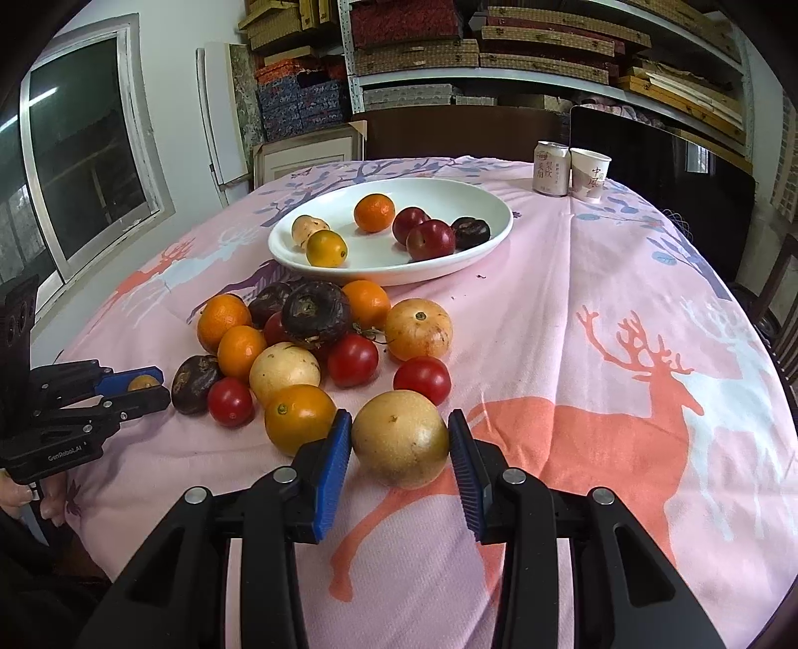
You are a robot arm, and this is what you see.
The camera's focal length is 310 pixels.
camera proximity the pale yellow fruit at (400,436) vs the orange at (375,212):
The pale yellow fruit
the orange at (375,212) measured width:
4.5 cm
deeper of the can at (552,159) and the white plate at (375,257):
The can
